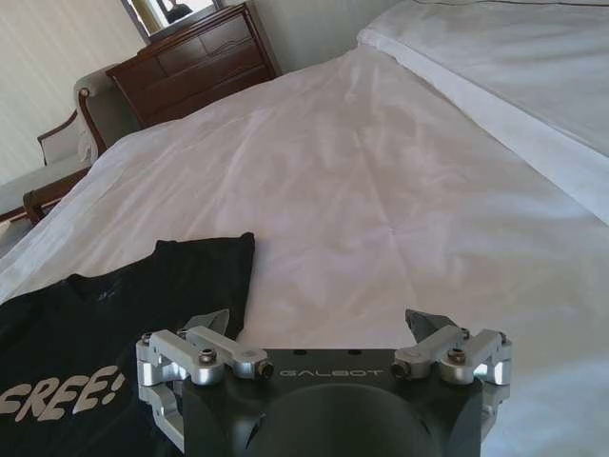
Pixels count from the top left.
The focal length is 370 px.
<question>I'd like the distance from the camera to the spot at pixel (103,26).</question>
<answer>298.5 cm</answer>
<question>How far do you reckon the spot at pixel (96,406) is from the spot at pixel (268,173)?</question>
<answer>41.9 cm</answer>
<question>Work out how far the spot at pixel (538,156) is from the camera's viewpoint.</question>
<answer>38.8 cm</answer>
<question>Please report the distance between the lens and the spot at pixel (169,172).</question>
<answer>88.5 cm</answer>
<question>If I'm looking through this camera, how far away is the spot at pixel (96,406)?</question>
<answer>38.0 cm</answer>
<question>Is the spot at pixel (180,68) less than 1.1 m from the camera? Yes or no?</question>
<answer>no</answer>
